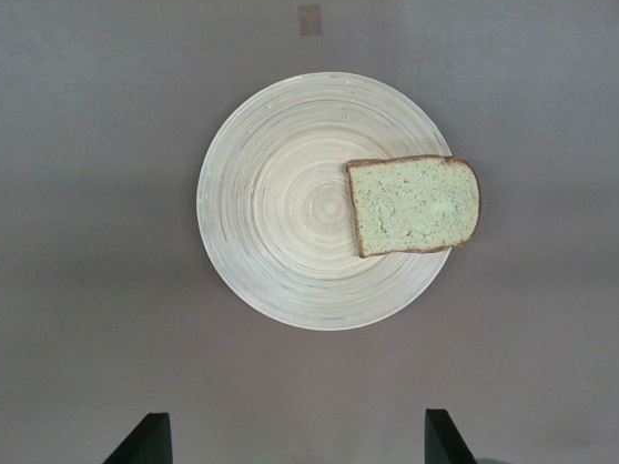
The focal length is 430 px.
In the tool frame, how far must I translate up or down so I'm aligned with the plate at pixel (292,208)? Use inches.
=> 3.5 in up
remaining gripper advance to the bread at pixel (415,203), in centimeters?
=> 33.3 cm
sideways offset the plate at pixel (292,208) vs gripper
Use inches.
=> 1.3 in left
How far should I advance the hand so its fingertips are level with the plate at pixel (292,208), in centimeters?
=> 37.0 cm
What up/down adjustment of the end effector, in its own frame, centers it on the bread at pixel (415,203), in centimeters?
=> 9.4 cm up
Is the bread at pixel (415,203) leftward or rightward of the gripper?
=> Right
